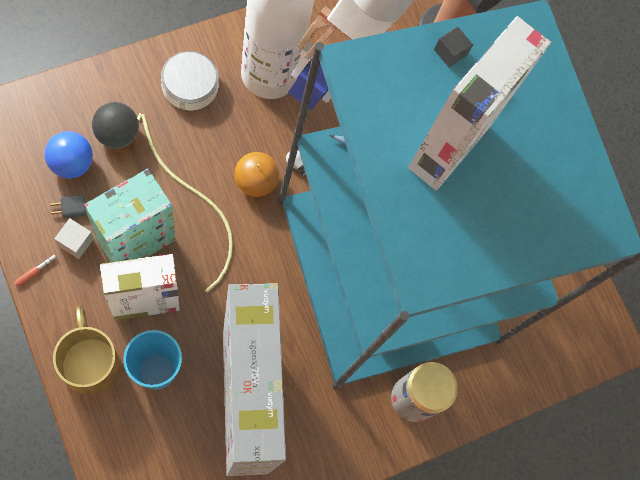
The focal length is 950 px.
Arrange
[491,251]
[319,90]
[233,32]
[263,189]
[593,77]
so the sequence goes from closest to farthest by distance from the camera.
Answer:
[491,251] → [319,90] → [263,189] → [233,32] → [593,77]

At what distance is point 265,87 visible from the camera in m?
1.413

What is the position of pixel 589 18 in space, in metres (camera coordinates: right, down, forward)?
(0.669, -0.550, 2.353)

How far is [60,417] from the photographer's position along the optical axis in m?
1.279

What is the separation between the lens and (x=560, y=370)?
138.1 cm

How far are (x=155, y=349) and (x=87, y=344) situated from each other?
9.8 centimetres

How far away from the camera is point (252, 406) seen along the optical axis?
102.1 centimetres

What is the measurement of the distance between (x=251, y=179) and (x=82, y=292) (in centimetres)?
28.5

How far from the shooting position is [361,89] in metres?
0.940

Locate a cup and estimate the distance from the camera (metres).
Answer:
(152,359), 1.312 metres

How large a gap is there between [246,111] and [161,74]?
0.137 metres

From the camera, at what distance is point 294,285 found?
1.370 metres

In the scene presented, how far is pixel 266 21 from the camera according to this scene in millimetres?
1234

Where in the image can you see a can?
(189, 80)

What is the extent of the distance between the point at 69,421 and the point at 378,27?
661 millimetres

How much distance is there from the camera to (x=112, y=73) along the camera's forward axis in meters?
1.431

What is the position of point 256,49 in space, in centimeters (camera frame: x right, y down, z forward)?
(-8.8, -26.5, 131.7)

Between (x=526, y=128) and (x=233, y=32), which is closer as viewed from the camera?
(x=526, y=128)

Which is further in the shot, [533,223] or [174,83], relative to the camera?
[174,83]
